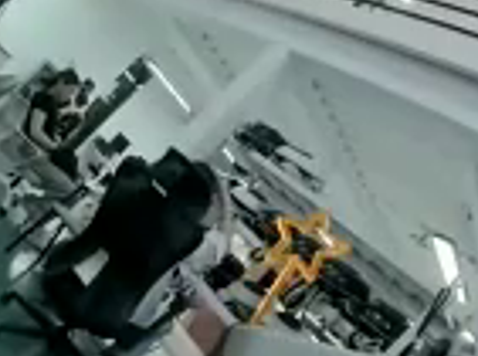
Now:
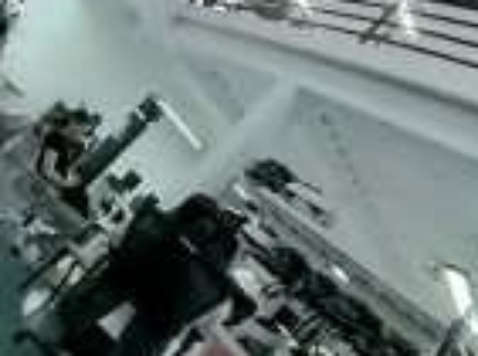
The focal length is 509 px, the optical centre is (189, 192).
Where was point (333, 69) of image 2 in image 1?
[327, 33]
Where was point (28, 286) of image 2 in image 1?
[15, 248]
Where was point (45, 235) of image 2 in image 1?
[32, 197]
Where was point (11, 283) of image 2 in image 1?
out of view
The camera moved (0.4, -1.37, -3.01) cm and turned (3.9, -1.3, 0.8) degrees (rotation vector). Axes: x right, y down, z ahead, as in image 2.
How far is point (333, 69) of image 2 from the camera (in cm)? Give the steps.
Same point in image 1: (327, 33)
Lens distortion: too large to triangulate
Estimated depth ~ 379.4 cm
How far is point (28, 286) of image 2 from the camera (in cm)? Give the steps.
Same point in image 1: (15, 248)
Lens distortion: too large to triangulate
Estimated depth ~ 319.7 cm
